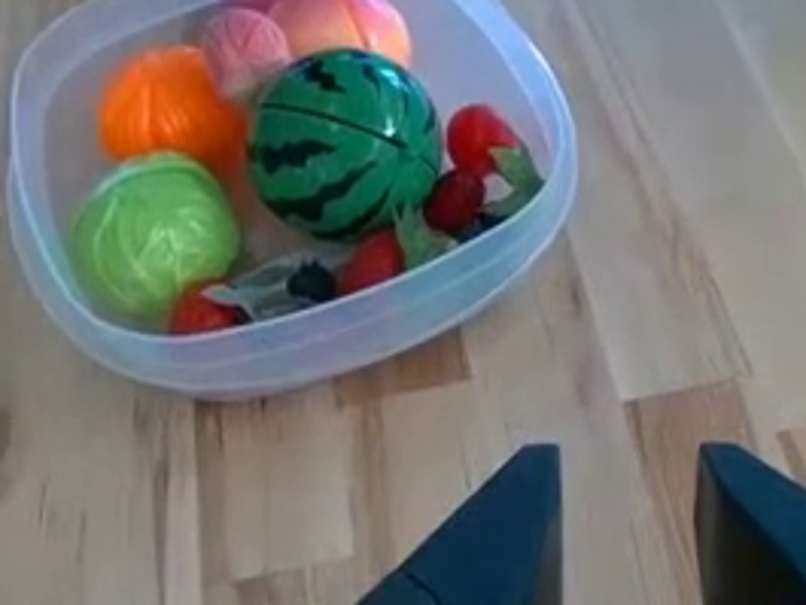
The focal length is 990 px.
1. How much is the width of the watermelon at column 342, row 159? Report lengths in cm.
5.8 cm
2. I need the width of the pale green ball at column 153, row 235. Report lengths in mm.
49 mm
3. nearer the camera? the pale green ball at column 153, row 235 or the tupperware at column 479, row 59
The pale green ball
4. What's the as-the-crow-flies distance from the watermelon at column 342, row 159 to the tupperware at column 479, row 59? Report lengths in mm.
84 mm
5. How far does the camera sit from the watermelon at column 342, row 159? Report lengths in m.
0.290 m
